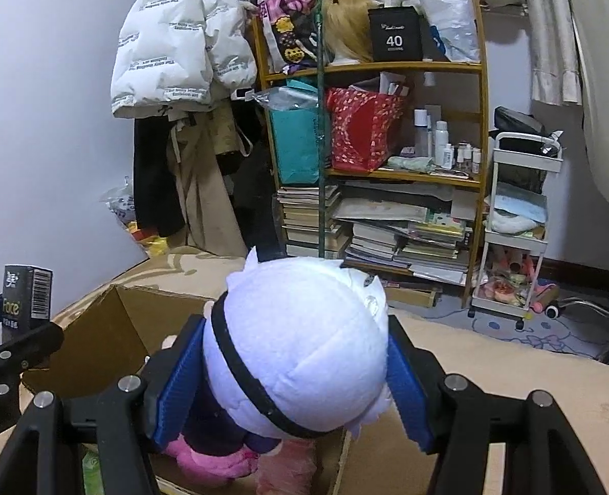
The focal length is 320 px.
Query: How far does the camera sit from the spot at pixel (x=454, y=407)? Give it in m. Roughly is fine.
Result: About 0.07 m from the camera.
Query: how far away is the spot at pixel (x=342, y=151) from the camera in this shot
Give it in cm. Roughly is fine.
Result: The camera is 92 cm from the spot at pixel (x=342, y=151).
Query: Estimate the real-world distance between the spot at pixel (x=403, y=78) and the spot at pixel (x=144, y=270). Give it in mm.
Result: It comes to 872 mm.
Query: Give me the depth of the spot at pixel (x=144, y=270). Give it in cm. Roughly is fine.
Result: It's 57 cm away.
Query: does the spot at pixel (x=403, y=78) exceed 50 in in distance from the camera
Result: nope
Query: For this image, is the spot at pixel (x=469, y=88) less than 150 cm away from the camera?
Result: yep
